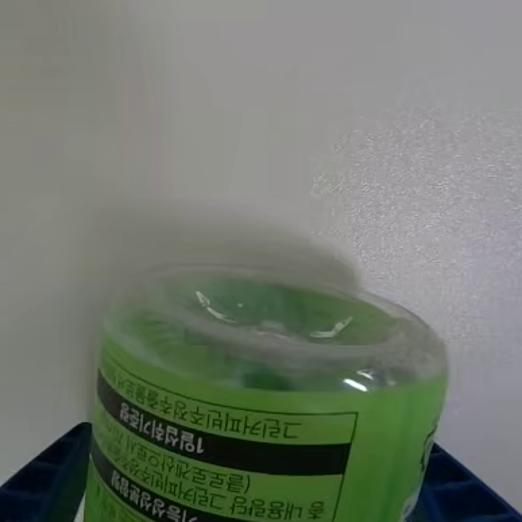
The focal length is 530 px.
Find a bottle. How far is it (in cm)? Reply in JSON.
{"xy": [252, 488], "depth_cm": 7.5}
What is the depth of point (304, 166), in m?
0.12
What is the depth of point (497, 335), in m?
0.13
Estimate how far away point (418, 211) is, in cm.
12.4
